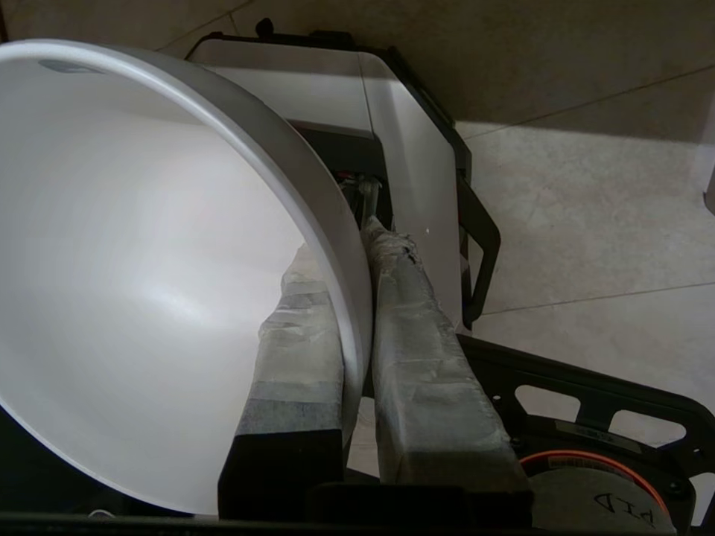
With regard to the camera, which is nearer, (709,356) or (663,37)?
(663,37)

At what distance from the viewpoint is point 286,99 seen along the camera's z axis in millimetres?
595

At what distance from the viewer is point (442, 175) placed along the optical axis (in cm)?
60.4

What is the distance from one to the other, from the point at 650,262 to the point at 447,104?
41.1cm

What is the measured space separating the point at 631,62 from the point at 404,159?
1.200ft

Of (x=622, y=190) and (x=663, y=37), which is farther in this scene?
(x=622, y=190)

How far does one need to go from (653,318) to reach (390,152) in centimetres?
56.7

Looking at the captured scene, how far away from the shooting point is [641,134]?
2.393ft

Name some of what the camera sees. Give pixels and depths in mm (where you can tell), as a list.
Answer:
- tiled floor (617, 224): 793 mm
- white bowl (118, 275)

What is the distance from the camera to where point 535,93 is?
0.74 metres

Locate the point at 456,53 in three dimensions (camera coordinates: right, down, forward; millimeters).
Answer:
(150, -327, 744)

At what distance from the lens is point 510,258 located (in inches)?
34.09

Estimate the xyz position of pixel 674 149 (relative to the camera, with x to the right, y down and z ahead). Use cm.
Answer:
(45.2, -17.1, 72.6)

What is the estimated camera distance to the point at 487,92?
757 millimetres

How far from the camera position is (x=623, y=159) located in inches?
29.55

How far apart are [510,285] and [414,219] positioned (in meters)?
0.34

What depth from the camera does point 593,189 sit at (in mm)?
779

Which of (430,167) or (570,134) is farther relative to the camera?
(570,134)
